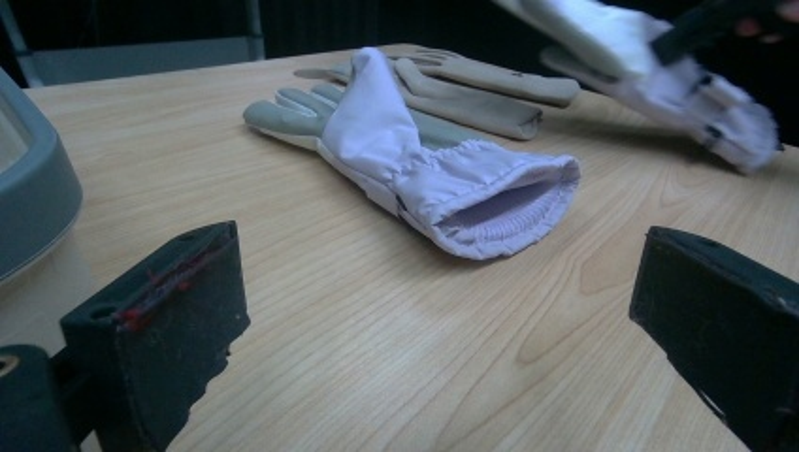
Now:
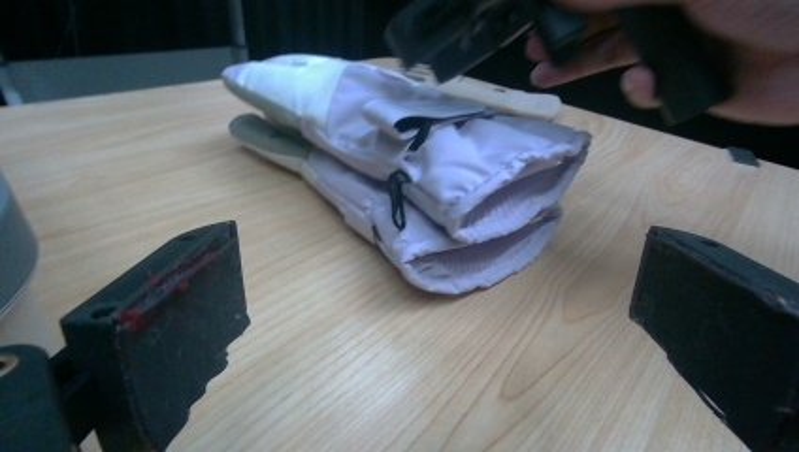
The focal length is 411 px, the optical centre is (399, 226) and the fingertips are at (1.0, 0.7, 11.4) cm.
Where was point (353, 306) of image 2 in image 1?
[373, 273]
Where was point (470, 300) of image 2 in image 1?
[491, 268]
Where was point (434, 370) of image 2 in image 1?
[451, 334]
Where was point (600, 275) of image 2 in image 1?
[617, 251]
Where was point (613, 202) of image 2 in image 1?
[631, 182]
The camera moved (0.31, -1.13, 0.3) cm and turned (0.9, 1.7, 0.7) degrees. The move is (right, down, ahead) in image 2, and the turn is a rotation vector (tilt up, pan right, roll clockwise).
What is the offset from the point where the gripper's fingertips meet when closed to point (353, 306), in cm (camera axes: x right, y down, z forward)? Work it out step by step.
In image 1: (373, 273)
Lens distortion: small
Corrected for the turn = (373, 273) rotated by (-0.9, -1.7, -0.7) degrees = (361, 280)
Parallax in y = 280 − 306 = -26 px
Pixels from centre = 280 − 226 = 54 px
Depth = (focal length × move down − pixels from centre × move ahead) ÷ parallax = (411 × (-1.13) − 54 × 0.3) ÷ (-26) = (-464.43 − 16.2) ÷ (-26) = -480.63 ÷ (-26) = 18.5 cm
Right of the camera = (x − centre x) × depth ÷ focal length = (353 − 399) × 18.5 ÷ 411 = -2.1 cm
Down from the camera = (y − centre y) × depth ÷ focal length = (306 − 226) × 18.5 ÷ 411 = 3.6 cm
Offset = (right, down, depth) − fingertips = (-2.1, 3.6, 18.5) − (1.0, 0.7, 11.4) = (-3.1, 2.9, 7.1) cm
Between the fingers? no
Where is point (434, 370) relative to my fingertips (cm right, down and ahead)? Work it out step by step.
In image 1: (451, 334)
Lens distortion: small
Corrected for the turn = (451, 334) rotated by (-0.9, -1.7, -0.7) degrees = (440, 340)
Parallax in y = 340 − 370 = -30 px
Pixels from centre = 340 − 226 = 114 px
Depth = (focal length × move down − pixels from centre × move ahead) ÷ parallax = (411 × (-1.13) − 114 × 0.3) ÷ (-30) = (-464.43 − 34.2) ÷ (-30) = -498.63 ÷ (-30) = 16.6 cm
Right of the camera = (x − centre x) × depth ÷ focal length = (434 − 399) × 16.6 ÷ 411 = 1.4 cm
Down from the camera = (y − centre y) × depth ÷ focal length = (370 − 226) × 16.6 ÷ 411 = 5.8 cm
Offset = (right, down, depth) − fingertips = (1.4, 5.8, 16.6) − (1.0, 0.7, 11.4) = (0.4, 5.1, 5.2) cm
Between the fingers? no
